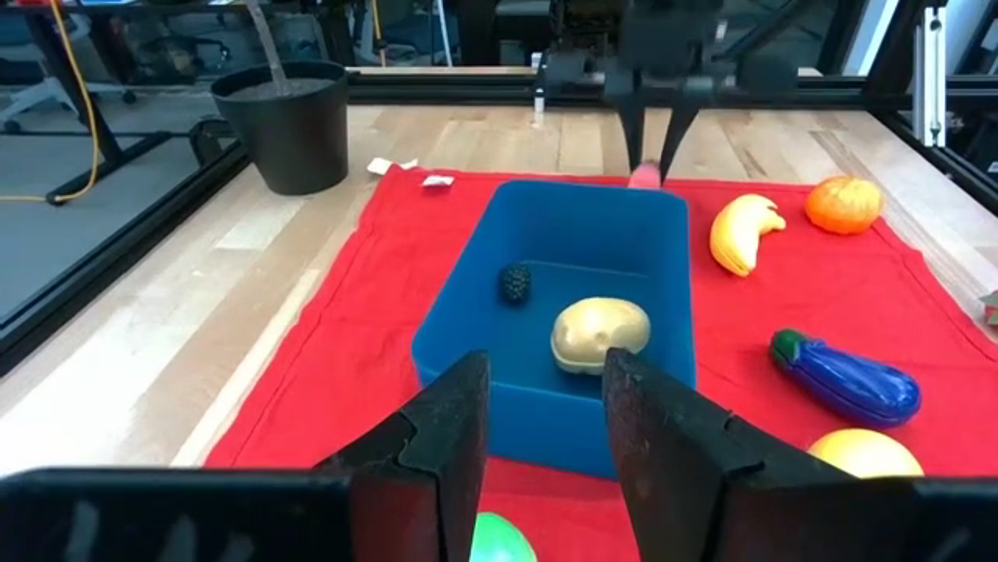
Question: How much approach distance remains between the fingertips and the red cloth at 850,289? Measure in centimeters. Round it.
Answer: 23 cm.

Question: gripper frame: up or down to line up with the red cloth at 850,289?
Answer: Down.

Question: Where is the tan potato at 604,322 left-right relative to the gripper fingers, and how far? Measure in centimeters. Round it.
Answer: Right 5 cm.

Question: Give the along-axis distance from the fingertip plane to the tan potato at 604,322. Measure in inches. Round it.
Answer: 6 in.

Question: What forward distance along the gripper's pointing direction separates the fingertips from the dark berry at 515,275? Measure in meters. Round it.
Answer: 0.23 m.

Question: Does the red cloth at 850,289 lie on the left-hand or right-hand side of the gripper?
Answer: Right.

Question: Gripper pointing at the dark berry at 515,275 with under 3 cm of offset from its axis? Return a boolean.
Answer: False

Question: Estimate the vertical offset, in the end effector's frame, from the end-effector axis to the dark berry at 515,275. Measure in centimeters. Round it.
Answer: Down 6 cm.

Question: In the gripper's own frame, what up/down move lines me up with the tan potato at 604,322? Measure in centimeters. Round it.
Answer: Down 6 cm.

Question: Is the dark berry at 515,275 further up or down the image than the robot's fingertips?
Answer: Up.

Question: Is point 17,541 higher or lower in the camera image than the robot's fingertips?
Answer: Lower.

